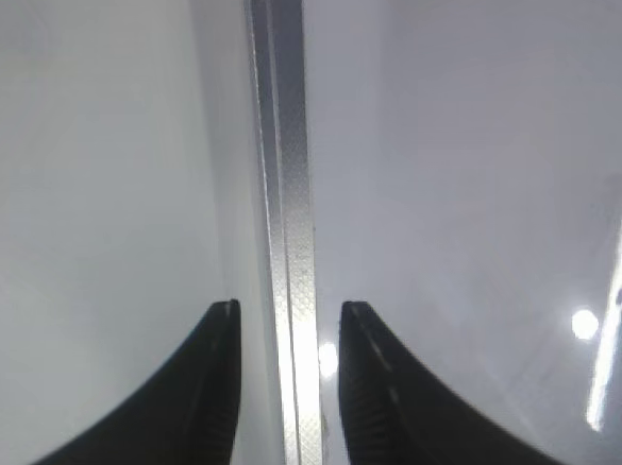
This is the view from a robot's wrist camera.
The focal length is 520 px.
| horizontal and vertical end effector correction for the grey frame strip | left: 0 inches / up: 3 inches |
